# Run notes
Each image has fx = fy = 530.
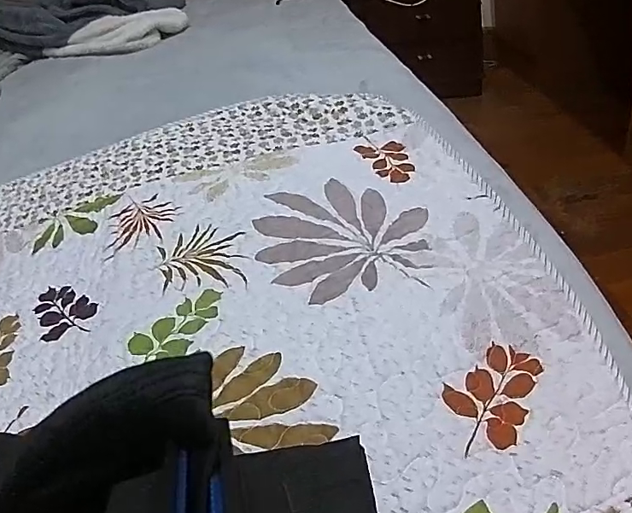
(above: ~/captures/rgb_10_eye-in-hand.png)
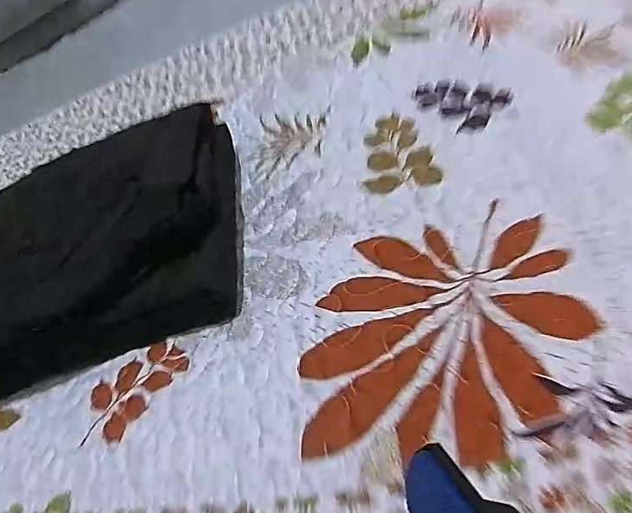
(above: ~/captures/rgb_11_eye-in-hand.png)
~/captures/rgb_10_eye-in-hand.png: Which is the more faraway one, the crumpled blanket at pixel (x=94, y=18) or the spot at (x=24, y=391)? The crumpled blanket at pixel (x=94, y=18).
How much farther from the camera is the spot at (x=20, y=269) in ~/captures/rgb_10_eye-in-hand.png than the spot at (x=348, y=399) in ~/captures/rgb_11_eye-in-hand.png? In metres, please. 0.263 meters.
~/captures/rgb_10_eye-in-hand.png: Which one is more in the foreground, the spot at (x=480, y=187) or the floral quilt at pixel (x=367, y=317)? The floral quilt at pixel (x=367, y=317).
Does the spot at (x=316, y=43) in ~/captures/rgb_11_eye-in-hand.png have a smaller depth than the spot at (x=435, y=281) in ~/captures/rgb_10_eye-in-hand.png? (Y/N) N.
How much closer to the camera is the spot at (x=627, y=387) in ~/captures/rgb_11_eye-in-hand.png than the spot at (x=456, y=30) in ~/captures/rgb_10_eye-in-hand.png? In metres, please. 1.504 meters.
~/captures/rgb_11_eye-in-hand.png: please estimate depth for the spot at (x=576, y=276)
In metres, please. 0.267 meters.
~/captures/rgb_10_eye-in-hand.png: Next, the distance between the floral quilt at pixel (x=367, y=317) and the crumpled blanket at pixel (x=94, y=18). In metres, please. 1.317 meters.
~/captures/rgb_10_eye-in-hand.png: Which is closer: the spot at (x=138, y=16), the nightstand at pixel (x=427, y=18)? The spot at (x=138, y=16).
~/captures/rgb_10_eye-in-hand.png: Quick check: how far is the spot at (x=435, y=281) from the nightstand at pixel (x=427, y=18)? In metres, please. 1.543 meters.
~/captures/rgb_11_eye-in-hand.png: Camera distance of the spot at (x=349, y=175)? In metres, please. 0.390 meters.
